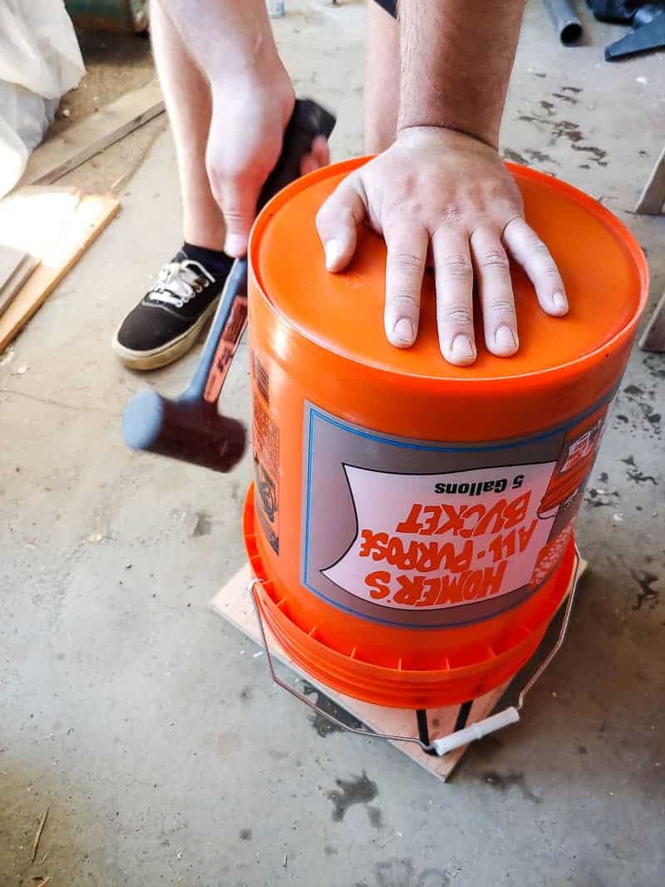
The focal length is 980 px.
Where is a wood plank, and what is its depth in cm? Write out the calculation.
Location: (359, 710)
Opposite edges: (210, 603), (476, 720)
Size in the image = √((476 - 210)² + (720 - 603)²) = 291 px
Real size ≈ 27.2 cm
Depth = focal length · real size / size in the image = 980 · 27.2 / 291 = 91.6 cm
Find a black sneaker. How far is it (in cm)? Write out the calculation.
Location: (169, 315)
Opposite edges: (126, 366), (229, 260)
Size in the image = √((229 - 126)² + (366 - 260)²) = 148 px
Real size ≈ 19.2 cm
Depth = focal length · real size / size in the image = 980 · 19.2 / 148 = 127.1 cm
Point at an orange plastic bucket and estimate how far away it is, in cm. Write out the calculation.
Location: (426, 452)
Opposite edges: (368, 697), (509, 169)
Size in the image = √((509 - 368)² + (697 - 169)²) = 547 px
Real size ≈ 40.9 cm
Depth = focal length · real size / size in the image = 980 · 40.9 / 547 = 73.3 cm
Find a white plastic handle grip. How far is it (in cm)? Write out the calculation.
Location: (476, 731)
Opposite edges: (435, 750), (519, 712)
Size in the image = √((519 - 435)² + (750 - 712)²) = 92 px
Real size ≈ 8.3 cm
Depth = focal length · real size / size in the image = 980 · 8.3 / 92 = 88.4 cm
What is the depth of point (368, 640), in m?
0.826
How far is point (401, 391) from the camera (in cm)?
66.6
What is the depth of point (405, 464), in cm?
69.5
